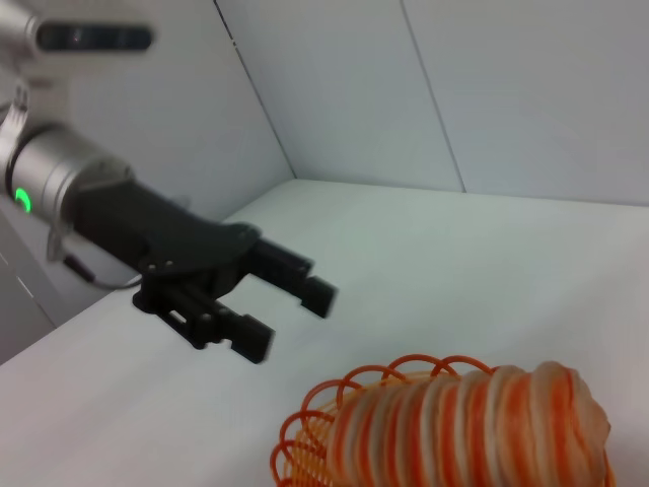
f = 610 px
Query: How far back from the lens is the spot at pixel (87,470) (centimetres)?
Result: about 55.7 centimetres
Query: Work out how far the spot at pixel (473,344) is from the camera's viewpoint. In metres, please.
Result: about 0.480 metres
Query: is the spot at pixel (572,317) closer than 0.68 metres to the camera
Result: yes
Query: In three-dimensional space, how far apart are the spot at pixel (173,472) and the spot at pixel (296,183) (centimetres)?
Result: about 64.8 centimetres
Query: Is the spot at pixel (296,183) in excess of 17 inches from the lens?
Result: yes
